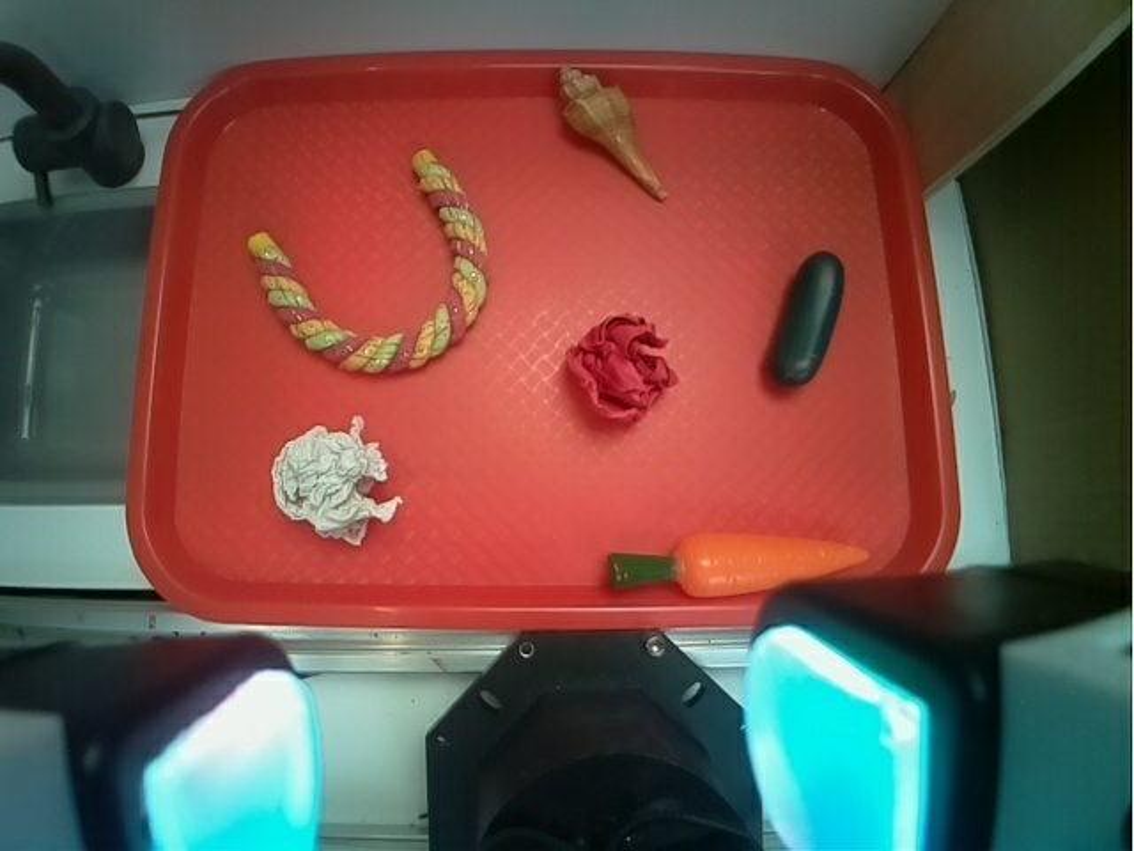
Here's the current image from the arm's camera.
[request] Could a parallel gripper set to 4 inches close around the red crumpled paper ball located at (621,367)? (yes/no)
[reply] yes
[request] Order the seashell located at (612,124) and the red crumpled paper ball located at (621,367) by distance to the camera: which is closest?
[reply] the red crumpled paper ball
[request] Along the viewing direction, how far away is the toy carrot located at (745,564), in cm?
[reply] around 26.5 centimetres
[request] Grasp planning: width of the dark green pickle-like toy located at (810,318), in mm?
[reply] around 25 millimetres
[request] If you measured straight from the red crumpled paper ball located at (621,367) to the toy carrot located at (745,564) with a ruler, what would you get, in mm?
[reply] around 106 millimetres
